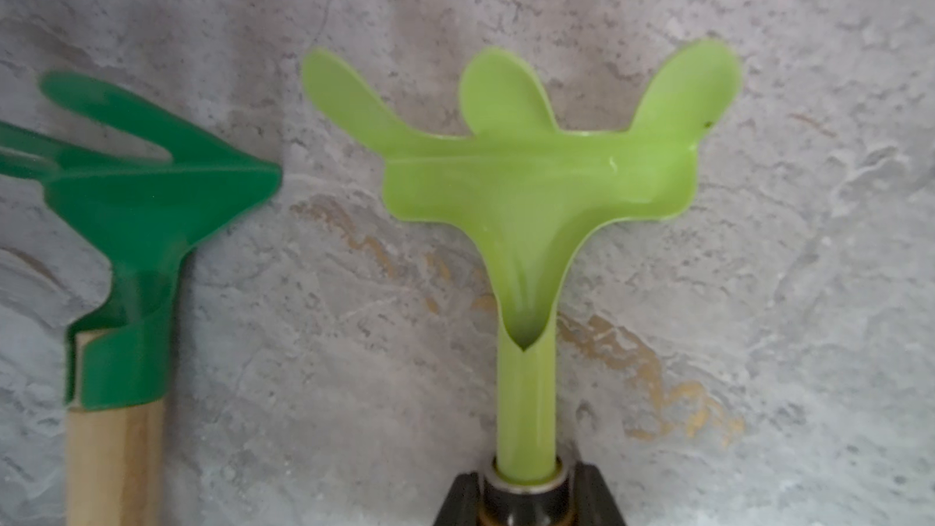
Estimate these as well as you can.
Q1. How do I reposition the tool tip sideways and up or down so it's aimed at the light green hand rake at [521, 177]? Answer in a sentence.
A1. For the TCP to aim directly at the light green hand rake at [521, 177], the required in-plane correction is 0.1 cm left and 6.4 cm up.

Q2. what's the forward distance to the dark green hand rake at [128, 207] from the fingertips along the tool axis
Answer in a sentence.
A2. Counting only the direction the gripper points, the dark green hand rake at [128, 207] is ahead of the jaw tips by 3.6 cm.

Q3. Lateral shift needed to align the end effector with the dark green hand rake at [128, 207]? Answer in a sentence.
A3. The horizontal offset in the image from the tool tip to the dark green hand rake at [128, 207] is 10.5 cm left.

Q4. Along the approach direction, how far is the light green hand rake at [521, 177] past the fingertips? Answer in a sentence.
A4. The forward offset of the light green hand rake at [521, 177] from the gripper's fingertips along the tool axis is 2.7 cm.

Q5. On the wrist camera, does the arm need to shift up or down to be pointed dead at the dark green hand rake at [128, 207]? Answer in a sentence.
A5. In my own camera frame, to point at the dark green hand rake at [128, 207] I have to go up.

